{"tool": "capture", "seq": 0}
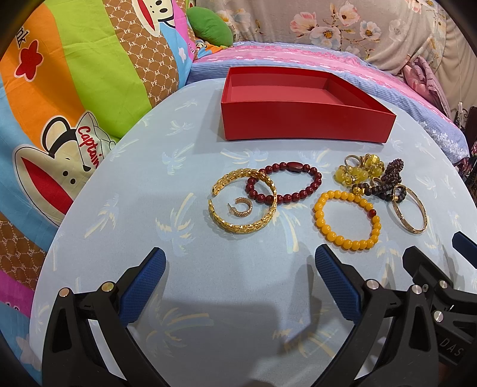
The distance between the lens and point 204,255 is 12.5cm.
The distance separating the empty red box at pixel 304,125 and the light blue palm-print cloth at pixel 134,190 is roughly 20.2cm.
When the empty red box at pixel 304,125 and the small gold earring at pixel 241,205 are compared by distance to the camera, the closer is the small gold earring.
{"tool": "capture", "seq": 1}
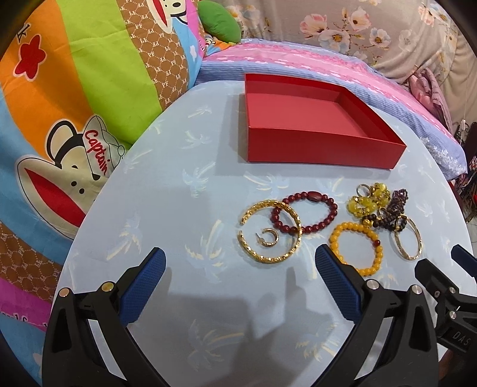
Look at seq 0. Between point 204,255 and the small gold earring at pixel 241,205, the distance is 5.2cm.
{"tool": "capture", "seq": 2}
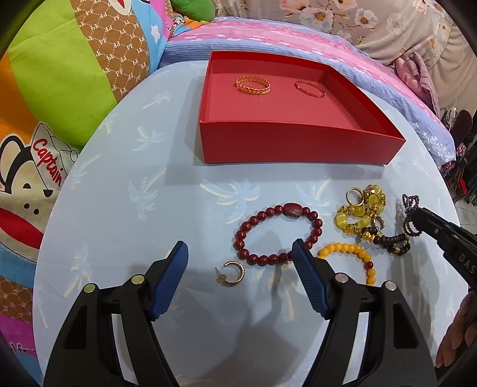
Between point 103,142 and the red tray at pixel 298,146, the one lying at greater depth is point 103,142.
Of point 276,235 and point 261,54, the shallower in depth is point 276,235.
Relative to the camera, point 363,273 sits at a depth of 12.2cm.
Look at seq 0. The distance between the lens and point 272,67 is 32.8cm.
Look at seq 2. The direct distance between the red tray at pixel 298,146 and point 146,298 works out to 15.9cm.
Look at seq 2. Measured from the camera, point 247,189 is 16.0cm away.
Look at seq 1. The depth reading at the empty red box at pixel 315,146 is 19.6cm.
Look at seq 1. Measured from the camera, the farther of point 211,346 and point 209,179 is point 209,179.
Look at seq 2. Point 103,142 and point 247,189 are 19.5cm apart.
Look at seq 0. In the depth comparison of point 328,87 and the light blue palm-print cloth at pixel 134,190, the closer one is the light blue palm-print cloth at pixel 134,190.
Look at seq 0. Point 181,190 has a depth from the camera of 16.7cm.
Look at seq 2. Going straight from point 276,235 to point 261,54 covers 31.3cm.
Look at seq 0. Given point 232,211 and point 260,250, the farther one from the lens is point 232,211.
